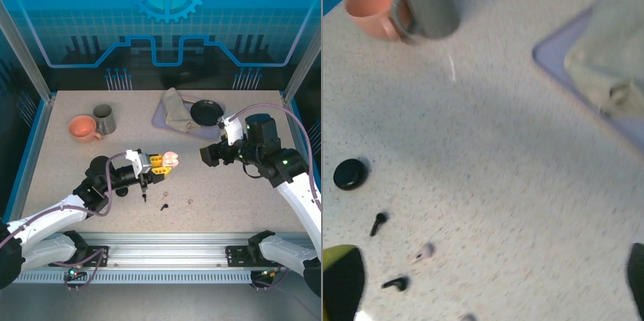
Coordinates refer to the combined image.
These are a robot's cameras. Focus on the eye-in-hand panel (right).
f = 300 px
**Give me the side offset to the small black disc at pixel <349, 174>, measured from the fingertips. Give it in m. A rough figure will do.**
left by 0.21 metres

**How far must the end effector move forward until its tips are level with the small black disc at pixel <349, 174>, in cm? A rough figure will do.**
31 centimetres

